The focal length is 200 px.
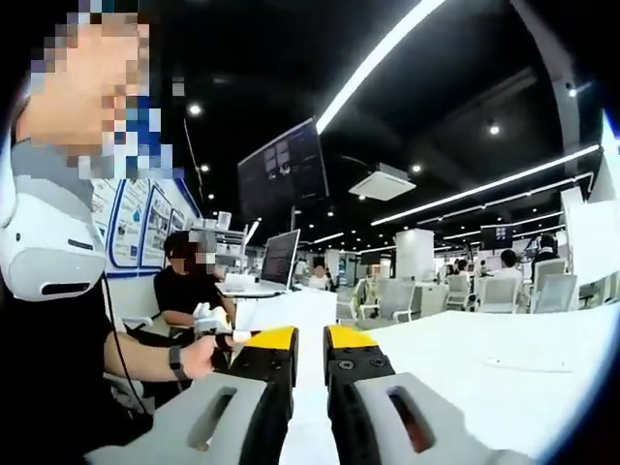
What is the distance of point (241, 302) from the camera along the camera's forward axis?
16.68 inches

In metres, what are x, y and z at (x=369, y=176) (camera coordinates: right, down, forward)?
(0.971, -0.966, 3.164)

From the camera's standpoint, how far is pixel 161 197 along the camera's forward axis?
2364mm

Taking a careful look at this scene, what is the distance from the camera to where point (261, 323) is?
395 millimetres

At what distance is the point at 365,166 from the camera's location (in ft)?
10.920

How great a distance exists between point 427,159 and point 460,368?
137.44 inches

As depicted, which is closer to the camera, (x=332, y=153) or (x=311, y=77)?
(x=311, y=77)

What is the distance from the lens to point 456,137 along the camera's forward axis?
2.204 metres

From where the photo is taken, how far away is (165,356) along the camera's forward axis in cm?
25.2

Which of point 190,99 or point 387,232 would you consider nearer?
point 190,99

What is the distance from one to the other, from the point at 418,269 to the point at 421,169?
3385 mm

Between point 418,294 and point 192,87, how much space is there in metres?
4.946

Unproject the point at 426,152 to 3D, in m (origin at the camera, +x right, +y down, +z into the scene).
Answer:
(1.893, -1.352, 2.736)

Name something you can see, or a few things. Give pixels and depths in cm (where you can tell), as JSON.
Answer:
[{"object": "bench", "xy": [581, 334]}, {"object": "seated person", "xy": [184, 291]}, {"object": "dark shirt", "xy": [39, 368]}, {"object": "laptop", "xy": [279, 260], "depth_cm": 88.4}]

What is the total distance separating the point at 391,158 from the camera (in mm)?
3070

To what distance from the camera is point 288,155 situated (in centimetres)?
86.1

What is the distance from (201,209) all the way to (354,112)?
475.7 centimetres
